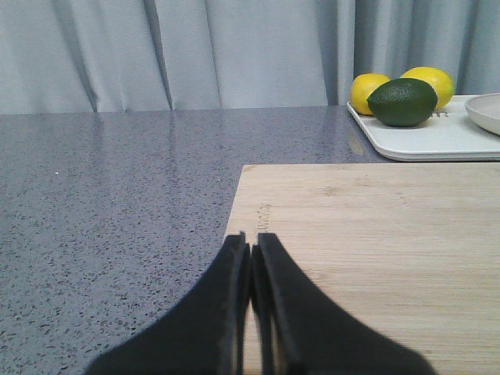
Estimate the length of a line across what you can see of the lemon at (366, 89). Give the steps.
True size ~ 6.0 cm
Edges: (356, 111), (374, 74)
Size in pixels = sqrt((374 - 356)**2 + (111 - 74)**2) = 41 px
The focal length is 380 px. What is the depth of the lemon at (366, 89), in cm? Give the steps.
Depth = focal length * true size / size in pixels = 380 * 6.0 / 41 = 55.6 cm
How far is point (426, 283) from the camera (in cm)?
21.2
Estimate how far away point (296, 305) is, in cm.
7.5
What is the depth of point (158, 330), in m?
0.066
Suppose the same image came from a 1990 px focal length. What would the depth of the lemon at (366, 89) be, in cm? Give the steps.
Depth = focal length * true size / size in pixels = 1990 * 6.0 / 41 = 291.2 cm
